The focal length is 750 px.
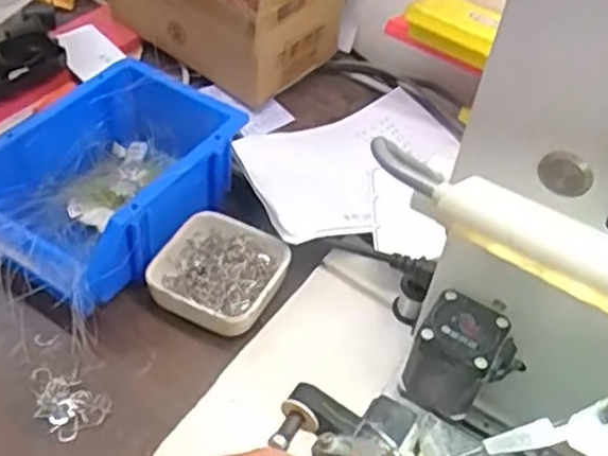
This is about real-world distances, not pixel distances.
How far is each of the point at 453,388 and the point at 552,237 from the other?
0.642 feet

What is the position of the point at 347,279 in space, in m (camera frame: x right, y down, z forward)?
(0.032, 0.038, 0.554)

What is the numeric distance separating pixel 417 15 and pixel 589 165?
0.300 m

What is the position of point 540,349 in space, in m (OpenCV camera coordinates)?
(0.139, 0.071, 0.436)

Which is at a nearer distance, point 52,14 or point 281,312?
point 281,312

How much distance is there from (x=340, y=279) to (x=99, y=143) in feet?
0.714

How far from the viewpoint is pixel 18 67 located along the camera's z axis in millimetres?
646

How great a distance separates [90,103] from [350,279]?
236mm

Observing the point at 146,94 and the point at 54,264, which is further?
the point at 146,94

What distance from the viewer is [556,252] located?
0.227 m

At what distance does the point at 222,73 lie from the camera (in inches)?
27.17

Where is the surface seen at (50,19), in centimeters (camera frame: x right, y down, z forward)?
(-25.3, -20.8, 74.5)

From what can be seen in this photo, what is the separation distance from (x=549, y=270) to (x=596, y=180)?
0.270 ft

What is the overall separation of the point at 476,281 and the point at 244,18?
0.314 meters

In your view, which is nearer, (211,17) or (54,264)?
(54,264)

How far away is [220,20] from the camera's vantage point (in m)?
0.641

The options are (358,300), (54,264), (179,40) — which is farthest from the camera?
(179,40)

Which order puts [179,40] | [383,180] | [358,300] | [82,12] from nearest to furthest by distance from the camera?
[358,300], [383,180], [179,40], [82,12]

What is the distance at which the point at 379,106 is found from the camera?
2.248ft

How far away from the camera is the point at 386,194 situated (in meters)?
0.599

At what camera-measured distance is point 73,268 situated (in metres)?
0.491

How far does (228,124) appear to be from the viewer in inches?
21.46

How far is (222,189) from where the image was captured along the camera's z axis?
0.574 meters
